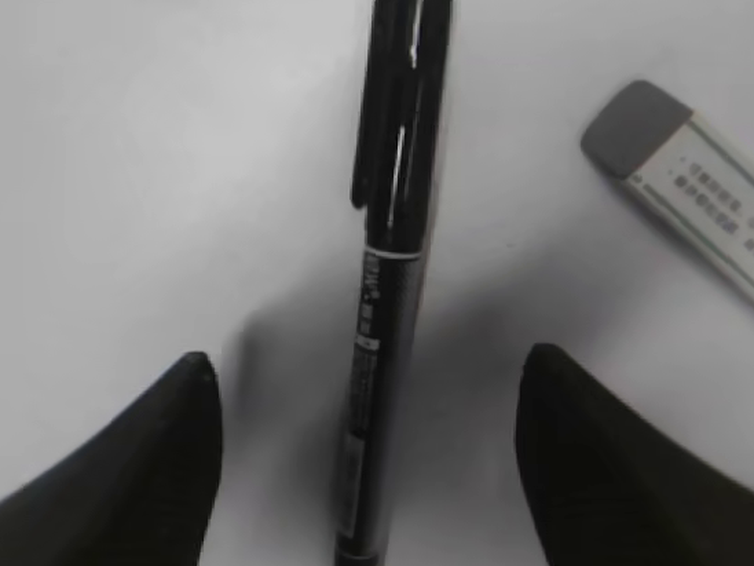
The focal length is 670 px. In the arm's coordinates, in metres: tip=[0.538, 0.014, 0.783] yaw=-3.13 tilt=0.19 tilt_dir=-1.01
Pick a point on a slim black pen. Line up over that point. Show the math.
Slim black pen: pixel (388, 274)
Spot straight below the gripper: (371, 404)
Offset right in the image ≈ 0.003 m
Offset up in the image ≈ 0.024 m
Image right, in the arm's axes = (cos(yaw), sin(yaw)) = (cos(-3.13), sin(-3.13)) = (-1.000, -0.012)
Image up, in the arm's axes = (-sin(yaw), cos(yaw)) = (0.012, -1.000)
Move = offset right · image right + offset up · image up = 0.003 · (-1.000, -0.012) + 0.024 · (0.012, -1.000) = (-0.003, -0.024) m
Target = tip + move = (0.538, 0.014) + (-0.003, -0.024) = (0.535, -0.010) m
Length of the move = √((-0.003)² + (-0.024)²) = 0.024 m
Lined up already (within 0.02 m)? 0.024 ≥ 0.02, so no
